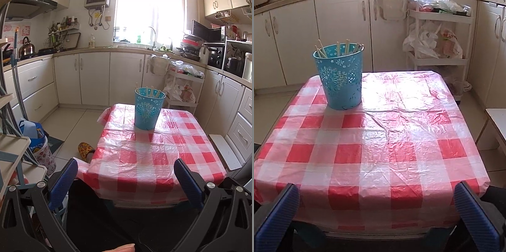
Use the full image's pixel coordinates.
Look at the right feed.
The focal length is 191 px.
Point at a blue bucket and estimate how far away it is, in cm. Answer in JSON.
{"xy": [340, 76], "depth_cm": 44.9}
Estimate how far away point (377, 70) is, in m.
1.370
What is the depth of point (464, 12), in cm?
84.1
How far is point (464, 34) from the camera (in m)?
1.049
